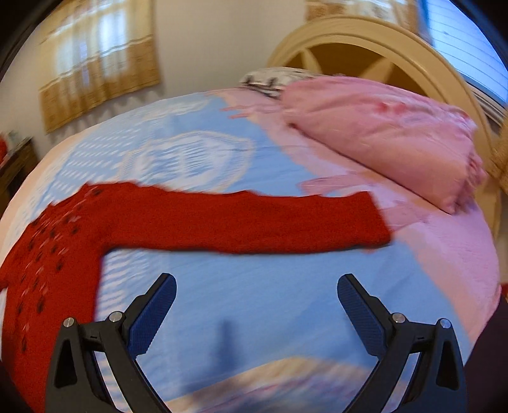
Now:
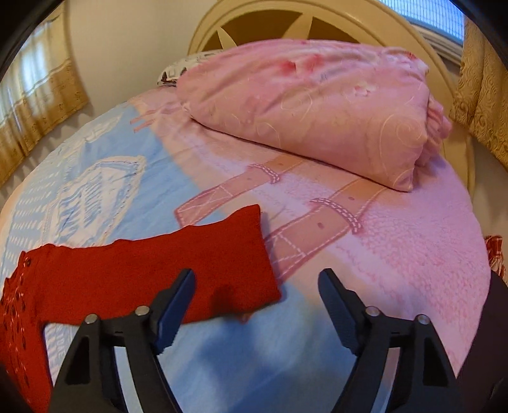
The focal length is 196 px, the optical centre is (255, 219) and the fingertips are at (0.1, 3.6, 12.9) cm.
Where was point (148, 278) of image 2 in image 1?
[284, 221]
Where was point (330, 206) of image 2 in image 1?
[407, 207]
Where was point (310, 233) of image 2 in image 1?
[399, 216]
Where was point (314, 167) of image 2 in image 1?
[391, 183]
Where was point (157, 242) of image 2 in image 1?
[287, 200]
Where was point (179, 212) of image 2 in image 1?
[301, 185]
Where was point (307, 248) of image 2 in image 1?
[399, 222]
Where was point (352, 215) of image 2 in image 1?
[419, 215]
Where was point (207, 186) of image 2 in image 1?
[321, 175]
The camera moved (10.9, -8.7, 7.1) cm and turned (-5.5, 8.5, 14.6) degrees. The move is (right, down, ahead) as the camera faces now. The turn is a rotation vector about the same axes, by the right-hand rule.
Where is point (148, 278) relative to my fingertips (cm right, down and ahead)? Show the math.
Same point in image 1: (284, 221)
Lens distortion: too large to triangulate
Depth ≈ 17.3 cm
Right of the camera ≈ -11.0 cm
Down from the camera ≈ 6.1 cm
Offset = (right, down, depth) - fingertips = (-11.0, 6.1, 17.3) - (0.1, 3.6, 12.9) = (-11.1, 2.5, 4.4) cm
Would the fingertips close on that exact spot? no
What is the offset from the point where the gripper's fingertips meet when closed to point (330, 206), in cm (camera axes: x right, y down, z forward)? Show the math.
Same point in image 1: (407, 207)
Lens distortion: too large to triangulate
Depth ≈ 20.2 cm
Right of the camera ≈ 8.2 cm
Down from the camera ≈ -1.3 cm
Offset = (right, down, depth) - fingertips = (8.2, -1.3, 20.2) - (0.1, 3.6, 12.9) = (8.1, -4.9, 7.3) cm
Would the fingertips close on that exact spot? no
